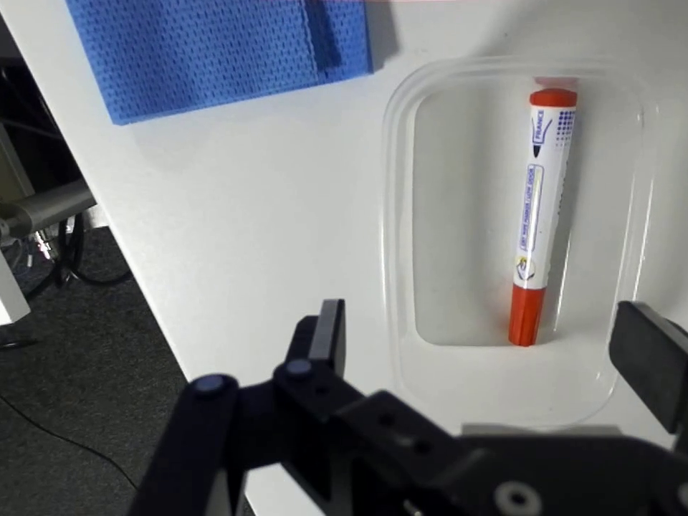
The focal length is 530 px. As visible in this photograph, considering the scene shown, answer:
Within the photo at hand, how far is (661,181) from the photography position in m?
0.262

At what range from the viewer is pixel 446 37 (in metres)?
0.246

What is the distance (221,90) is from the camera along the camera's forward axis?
25.7 cm

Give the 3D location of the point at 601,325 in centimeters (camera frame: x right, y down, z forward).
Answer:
(15.0, 4.0, 29.4)

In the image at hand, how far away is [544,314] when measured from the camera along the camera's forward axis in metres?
0.295

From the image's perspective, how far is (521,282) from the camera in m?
0.275

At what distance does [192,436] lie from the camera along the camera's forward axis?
0.317ft

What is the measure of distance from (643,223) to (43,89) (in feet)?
1.036

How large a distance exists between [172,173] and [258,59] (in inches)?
3.03

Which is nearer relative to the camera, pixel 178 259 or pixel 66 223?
pixel 178 259

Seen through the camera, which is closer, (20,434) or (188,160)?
(188,160)

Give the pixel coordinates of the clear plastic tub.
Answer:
(459, 215)

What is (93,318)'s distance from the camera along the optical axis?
1434 millimetres

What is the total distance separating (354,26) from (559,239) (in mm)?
152

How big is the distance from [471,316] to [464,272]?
0.028 metres

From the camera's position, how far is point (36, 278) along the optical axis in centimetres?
97.4

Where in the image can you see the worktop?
(266, 222)

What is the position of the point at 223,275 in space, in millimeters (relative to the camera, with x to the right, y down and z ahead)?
(-67, 10, 303)

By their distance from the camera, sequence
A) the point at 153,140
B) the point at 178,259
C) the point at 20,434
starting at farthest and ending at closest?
the point at 20,434, the point at 178,259, the point at 153,140
